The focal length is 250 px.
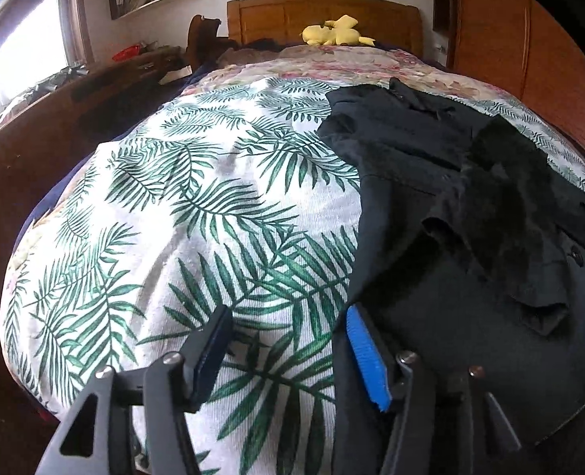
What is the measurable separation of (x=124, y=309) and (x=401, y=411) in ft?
0.490

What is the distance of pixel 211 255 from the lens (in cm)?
15.0

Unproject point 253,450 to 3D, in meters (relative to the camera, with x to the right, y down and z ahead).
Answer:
(-0.016, 0.089, 0.072)

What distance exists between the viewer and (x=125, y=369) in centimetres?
9.5

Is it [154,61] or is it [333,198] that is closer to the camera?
[333,198]

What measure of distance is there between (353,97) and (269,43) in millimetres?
1466

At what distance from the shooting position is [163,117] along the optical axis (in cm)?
44.1

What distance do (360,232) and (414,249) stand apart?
0.034m

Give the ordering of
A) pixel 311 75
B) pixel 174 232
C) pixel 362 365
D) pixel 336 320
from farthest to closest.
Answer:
pixel 311 75 > pixel 174 232 > pixel 336 320 > pixel 362 365

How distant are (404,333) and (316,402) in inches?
2.05

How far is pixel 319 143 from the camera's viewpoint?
0.276 meters

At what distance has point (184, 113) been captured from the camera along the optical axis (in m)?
0.422

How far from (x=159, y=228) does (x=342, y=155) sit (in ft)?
0.576

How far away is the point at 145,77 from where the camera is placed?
1.039 metres

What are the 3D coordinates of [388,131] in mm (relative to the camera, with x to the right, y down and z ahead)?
(110, -122, 247)

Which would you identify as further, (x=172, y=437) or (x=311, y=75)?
(x=311, y=75)

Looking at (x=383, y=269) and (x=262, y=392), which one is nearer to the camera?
(x=262, y=392)

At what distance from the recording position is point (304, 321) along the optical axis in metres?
0.115

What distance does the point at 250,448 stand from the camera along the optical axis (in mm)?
73

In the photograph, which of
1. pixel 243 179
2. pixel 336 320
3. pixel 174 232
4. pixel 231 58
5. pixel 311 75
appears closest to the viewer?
pixel 336 320

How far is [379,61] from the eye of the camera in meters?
1.057

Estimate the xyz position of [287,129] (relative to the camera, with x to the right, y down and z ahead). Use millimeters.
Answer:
(-6, -147, 309)

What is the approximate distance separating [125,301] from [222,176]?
139 millimetres
